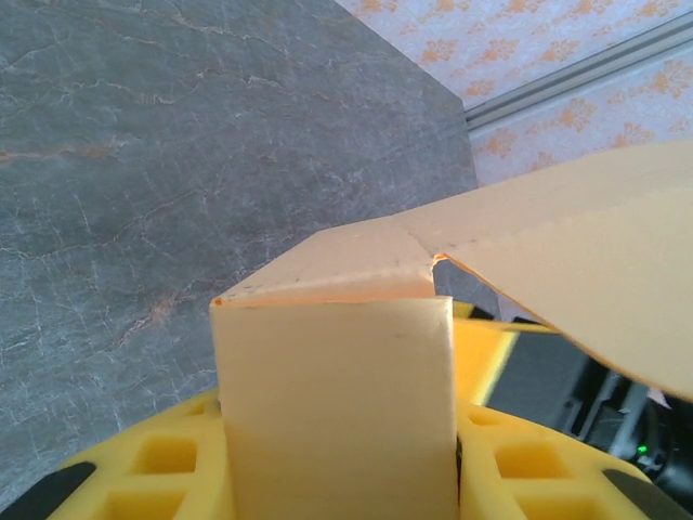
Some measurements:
Input: how far is it the point at x=197, y=312 to the box panel located at x=336, y=401
[A] 115 mm
[B] 29 mm
[C] 228 mm
[D] 58 mm
Output: C
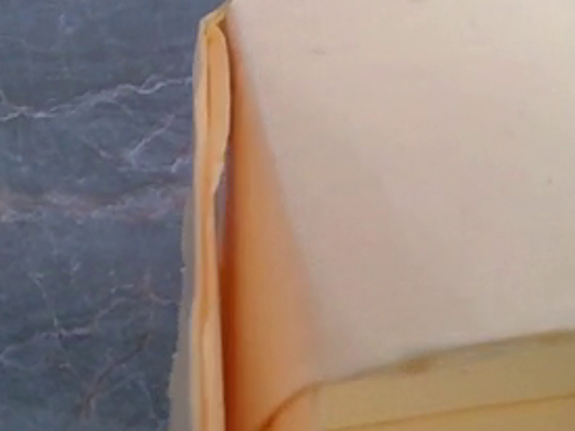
Input: how far is it the point at x=306, y=363 to the paper box located at x=563, y=155
[A] 10 mm
[B] 18 mm
[C] 60 mm
[D] 33 mm
Output: D
